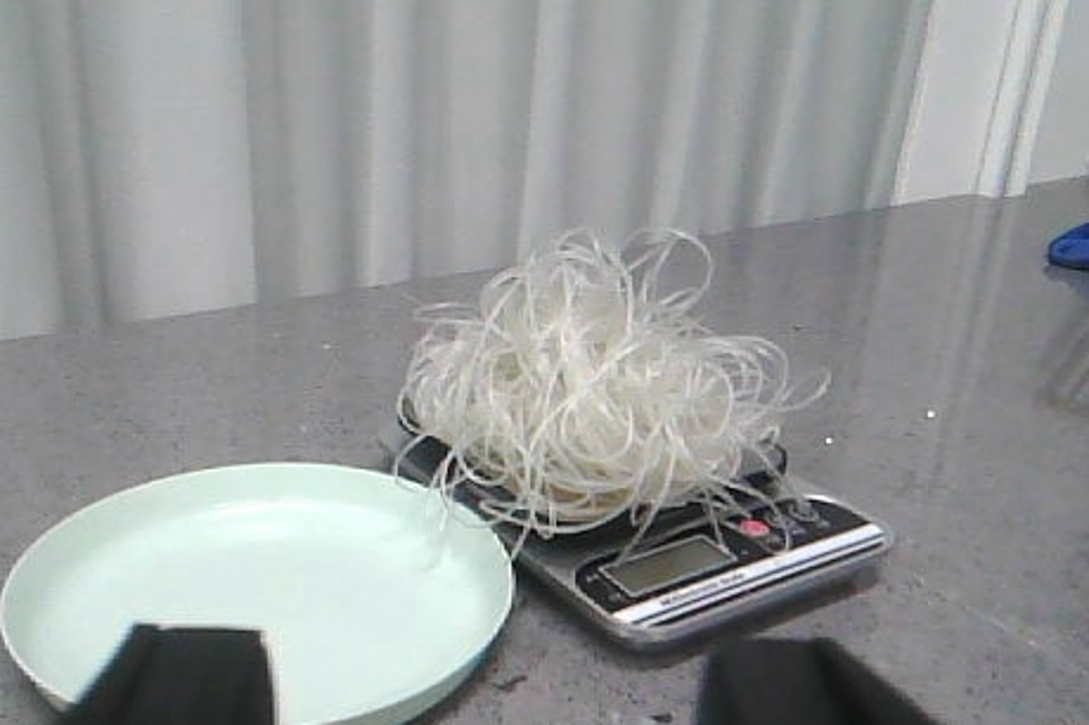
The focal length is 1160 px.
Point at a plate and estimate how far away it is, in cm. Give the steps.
Location: (375, 586)
Edge pixels: (30, 547), (486, 648)
Apparent size = √((486 − 30)² + (648 − 547)²) = 467 px
True size ≈ 18.1 cm
Distance from the camera = focal length × true size ÷ apparent size = 1160 × 18.1 ÷ 467 = 45.0 cm
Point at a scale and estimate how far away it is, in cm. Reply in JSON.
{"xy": [706, 574], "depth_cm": 44.6}
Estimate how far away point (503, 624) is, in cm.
44.2
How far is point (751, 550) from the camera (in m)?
0.462
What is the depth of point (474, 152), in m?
0.877
